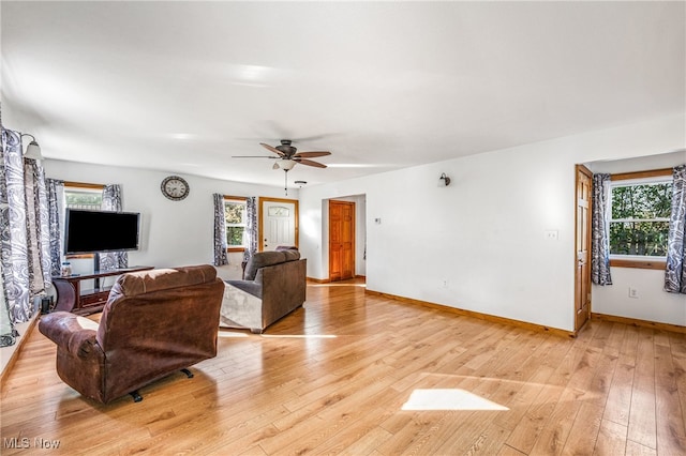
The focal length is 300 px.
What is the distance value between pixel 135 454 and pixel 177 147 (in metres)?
3.51

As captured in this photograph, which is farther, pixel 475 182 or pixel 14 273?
pixel 475 182

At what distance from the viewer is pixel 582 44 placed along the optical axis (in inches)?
72.6

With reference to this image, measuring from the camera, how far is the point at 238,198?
6.86 m

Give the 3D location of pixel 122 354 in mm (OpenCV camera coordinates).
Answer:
(-1570, 906, 2148)

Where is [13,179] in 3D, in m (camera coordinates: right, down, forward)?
(-3.11, -0.46, 2.85)

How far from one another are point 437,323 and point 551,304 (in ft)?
4.60

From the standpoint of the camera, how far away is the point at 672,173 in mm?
3791

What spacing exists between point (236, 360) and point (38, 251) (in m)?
3.10

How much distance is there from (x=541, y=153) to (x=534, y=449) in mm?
3379

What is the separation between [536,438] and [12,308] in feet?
14.3

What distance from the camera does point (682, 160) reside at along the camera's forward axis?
3.77 m

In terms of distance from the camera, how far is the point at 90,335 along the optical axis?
6.94 feet

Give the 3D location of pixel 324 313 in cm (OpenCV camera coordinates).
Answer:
(-29, 131, 465)

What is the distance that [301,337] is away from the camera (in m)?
3.60

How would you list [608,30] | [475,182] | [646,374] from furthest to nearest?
[475,182], [646,374], [608,30]

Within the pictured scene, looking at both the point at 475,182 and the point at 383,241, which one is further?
the point at 383,241

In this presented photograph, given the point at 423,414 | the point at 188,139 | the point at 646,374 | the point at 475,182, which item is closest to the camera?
the point at 423,414

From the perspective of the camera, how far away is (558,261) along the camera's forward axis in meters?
3.71

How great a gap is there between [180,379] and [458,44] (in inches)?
130

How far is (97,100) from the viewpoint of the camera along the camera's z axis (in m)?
2.61

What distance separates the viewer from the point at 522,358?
3.06 meters

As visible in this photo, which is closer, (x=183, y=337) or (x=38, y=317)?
(x=183, y=337)
